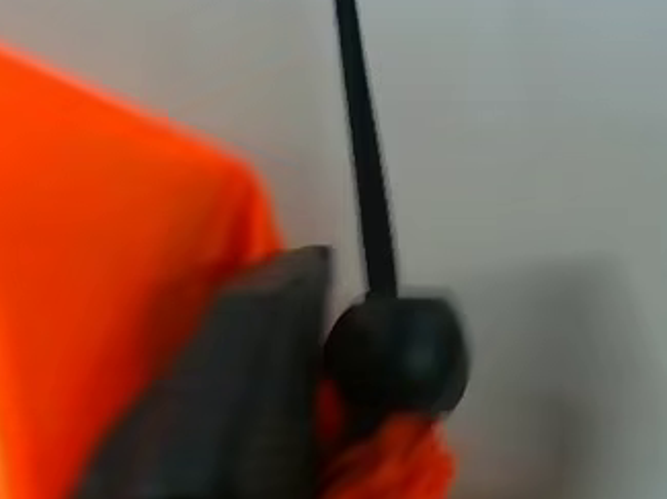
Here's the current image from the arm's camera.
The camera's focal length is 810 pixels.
At what distance from the camera does the point at (x=327, y=173) appear?
(A) 324 mm
(B) 195 mm
(C) 117 mm
-> (C) 117 mm
How far away does the point at (x=493, y=198) sit from the point where this was shot?
(A) 255 mm
(B) 558 mm
(C) 116 mm
-> (C) 116 mm
What distance is the point at (x=210, y=331) from the camera at?
(A) 37 mm
(B) 73 mm
-> (B) 73 mm
In this picture, how far from the camera is the point at (x=546, y=497)?
(A) 608 mm
(B) 178 mm
(C) 96 mm
(D) 329 mm
-> (C) 96 mm
How far back from the lens is the point at (x=302, y=50)?
(A) 129 mm
(B) 79 mm
-> (A) 129 mm
The point at (x=302, y=50) is how far from the point at (x=546, y=497)?
(A) 76 mm
(B) 45 mm
-> (A) 76 mm
